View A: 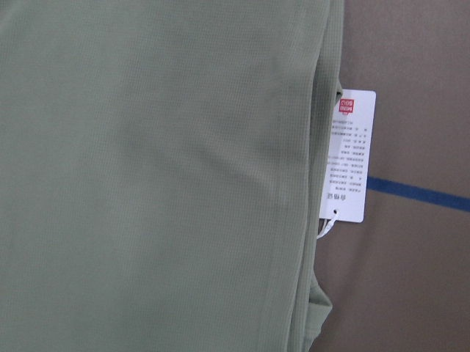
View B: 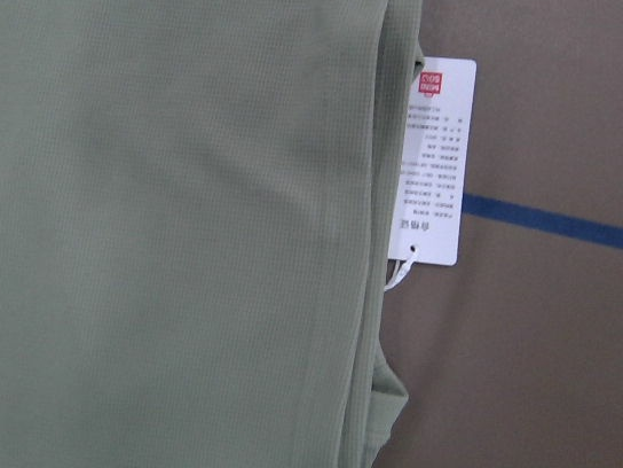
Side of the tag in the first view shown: right.
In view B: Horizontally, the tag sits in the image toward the right.
